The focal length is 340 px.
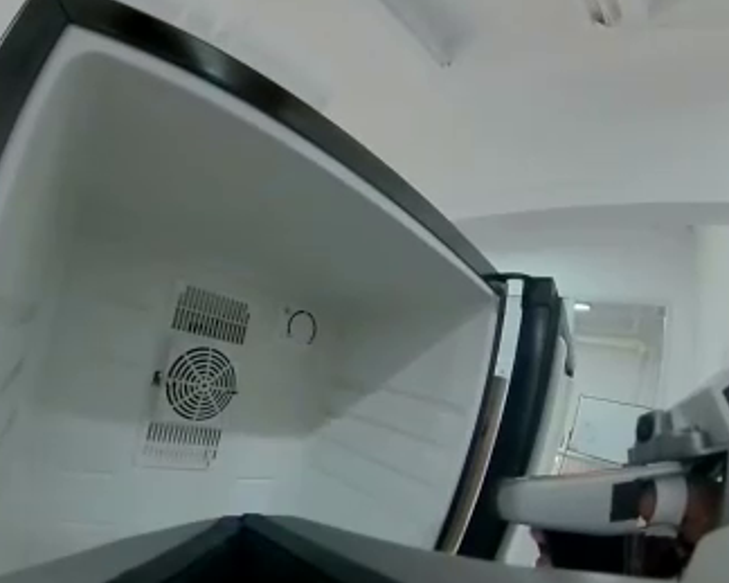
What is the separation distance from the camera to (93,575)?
4.2cm

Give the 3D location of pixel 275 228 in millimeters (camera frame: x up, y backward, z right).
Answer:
(48, -250, -63)

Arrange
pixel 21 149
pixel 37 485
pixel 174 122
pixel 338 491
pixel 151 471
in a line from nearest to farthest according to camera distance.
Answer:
pixel 21 149 < pixel 174 122 < pixel 37 485 < pixel 151 471 < pixel 338 491

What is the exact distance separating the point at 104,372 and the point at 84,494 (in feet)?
0.439

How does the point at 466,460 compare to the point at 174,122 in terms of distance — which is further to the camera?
the point at 466,460

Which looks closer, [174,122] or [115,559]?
[115,559]

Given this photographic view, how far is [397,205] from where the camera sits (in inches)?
9.02

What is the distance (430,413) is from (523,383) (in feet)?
0.307

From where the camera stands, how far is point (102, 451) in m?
0.237

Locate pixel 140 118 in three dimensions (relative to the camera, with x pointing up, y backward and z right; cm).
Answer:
(8.6, -13.0, -9.4)

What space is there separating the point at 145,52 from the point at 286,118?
7.2 centimetres

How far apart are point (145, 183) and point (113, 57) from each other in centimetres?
9.4

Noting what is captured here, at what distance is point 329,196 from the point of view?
0.682ft

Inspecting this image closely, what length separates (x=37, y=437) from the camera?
0.618 feet

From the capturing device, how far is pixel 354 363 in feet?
1.412

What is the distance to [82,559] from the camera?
4.6 cm

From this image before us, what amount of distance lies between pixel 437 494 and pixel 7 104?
41.4 cm

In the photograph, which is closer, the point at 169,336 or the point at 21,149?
the point at 21,149

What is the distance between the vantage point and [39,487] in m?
0.181

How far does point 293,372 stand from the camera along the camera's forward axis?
42.0 cm

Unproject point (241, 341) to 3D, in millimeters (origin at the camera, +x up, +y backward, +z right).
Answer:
(-54, -366, -136)

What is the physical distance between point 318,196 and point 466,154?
238.7 centimetres

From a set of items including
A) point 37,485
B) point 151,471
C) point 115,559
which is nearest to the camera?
point 115,559
